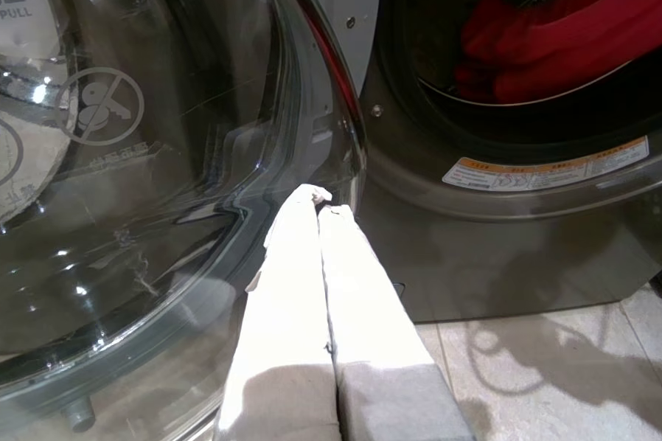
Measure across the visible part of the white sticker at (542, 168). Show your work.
Real size ≈ 24.0 cm
Endpoints: (442, 180), (647, 156)
Apparent size = √((647 - 442)² + (180 - 156)²) = 206 px
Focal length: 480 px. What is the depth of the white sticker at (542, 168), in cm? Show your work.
Depth = focal length · real size / apparent size = 480 · 24.0 / 206 = 55.9 cm
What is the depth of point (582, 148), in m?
0.551
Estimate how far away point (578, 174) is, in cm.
57.0
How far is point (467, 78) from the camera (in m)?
0.608
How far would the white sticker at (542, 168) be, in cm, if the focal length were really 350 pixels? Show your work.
Depth = focal length · real size / apparent size = 350 · 24.0 / 206 = 40.8 cm
